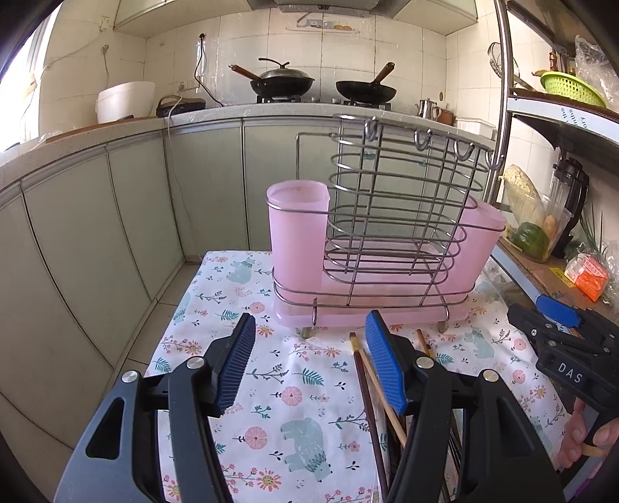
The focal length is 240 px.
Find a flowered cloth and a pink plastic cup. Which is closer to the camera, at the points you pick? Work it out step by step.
Flowered cloth: pixel (293, 439), depth: about 16.5 cm
Pink plastic cup: pixel (297, 235), depth: about 21.6 cm
Comparison: 16.5 < 21.6
Closer to the camera: flowered cloth
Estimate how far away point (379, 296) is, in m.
0.276
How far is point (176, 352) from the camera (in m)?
0.228
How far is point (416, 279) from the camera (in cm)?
31.3
